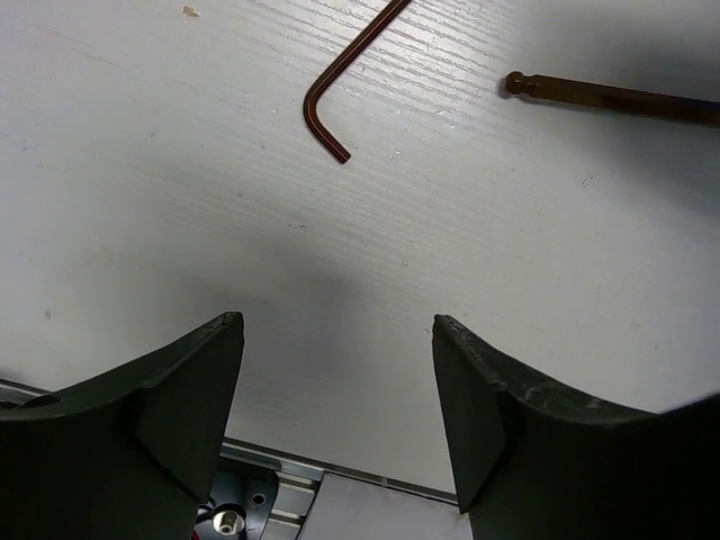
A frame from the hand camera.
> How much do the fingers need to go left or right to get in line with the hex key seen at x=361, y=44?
0.4 in to the right
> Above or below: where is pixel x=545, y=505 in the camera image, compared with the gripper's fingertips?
below
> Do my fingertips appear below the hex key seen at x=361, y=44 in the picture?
yes
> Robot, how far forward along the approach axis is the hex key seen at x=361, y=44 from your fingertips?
4.6 in
